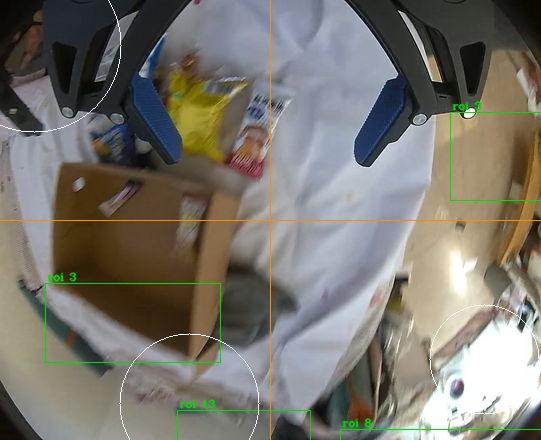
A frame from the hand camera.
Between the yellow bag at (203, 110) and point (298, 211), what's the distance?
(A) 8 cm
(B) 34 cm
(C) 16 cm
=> (C)
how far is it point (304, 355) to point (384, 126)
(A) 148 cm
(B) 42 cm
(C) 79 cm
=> (B)
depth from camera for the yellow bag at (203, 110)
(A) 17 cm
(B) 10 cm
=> (A)
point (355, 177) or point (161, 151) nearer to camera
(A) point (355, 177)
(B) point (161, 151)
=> (B)
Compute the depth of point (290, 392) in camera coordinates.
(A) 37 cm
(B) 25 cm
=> (A)
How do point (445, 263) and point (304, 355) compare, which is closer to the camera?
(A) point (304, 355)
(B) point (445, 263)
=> (A)
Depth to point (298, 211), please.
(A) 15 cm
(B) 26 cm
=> (B)
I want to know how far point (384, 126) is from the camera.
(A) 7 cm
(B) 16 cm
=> (A)
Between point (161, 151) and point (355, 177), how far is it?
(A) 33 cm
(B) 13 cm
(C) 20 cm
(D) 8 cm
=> (C)
